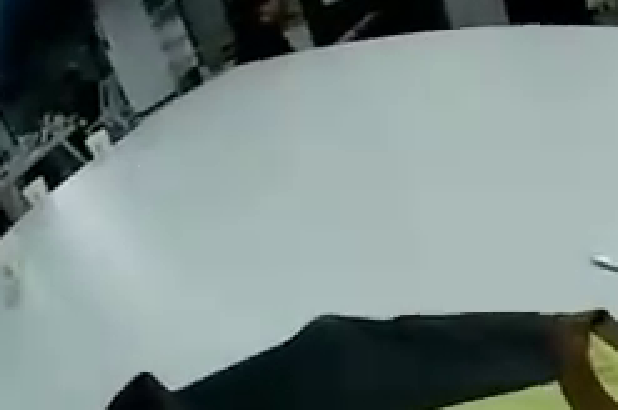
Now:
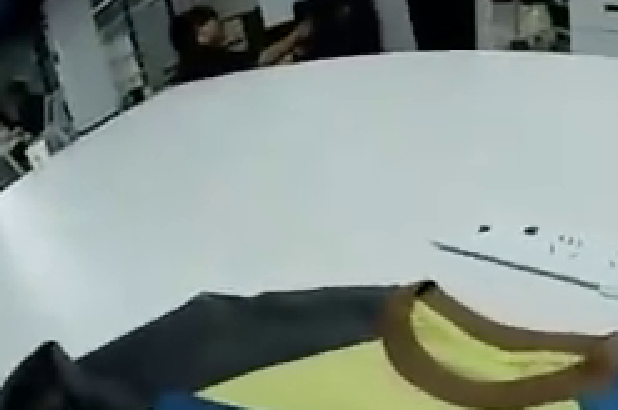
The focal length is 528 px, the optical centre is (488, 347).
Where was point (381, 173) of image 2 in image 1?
[505, 169]
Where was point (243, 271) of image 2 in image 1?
[367, 286]
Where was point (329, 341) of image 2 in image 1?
[496, 382]
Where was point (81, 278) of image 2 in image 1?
[166, 288]
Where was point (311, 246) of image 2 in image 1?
[444, 257]
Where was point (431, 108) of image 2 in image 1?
[539, 92]
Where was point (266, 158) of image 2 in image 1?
[363, 148]
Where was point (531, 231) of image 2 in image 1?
out of view
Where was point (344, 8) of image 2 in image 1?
out of view
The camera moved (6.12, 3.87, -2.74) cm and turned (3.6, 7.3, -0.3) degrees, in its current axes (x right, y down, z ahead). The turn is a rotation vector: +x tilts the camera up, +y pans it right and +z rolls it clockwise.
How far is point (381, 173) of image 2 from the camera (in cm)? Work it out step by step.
In image 1: (505, 169)
Lens distortion: too large to triangulate
Estimated depth ≈ 47.9 cm
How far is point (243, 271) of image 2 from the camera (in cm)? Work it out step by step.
In image 1: (367, 286)
Lens distortion: too large to triangulate
Estimated depth ≈ 37.8 cm
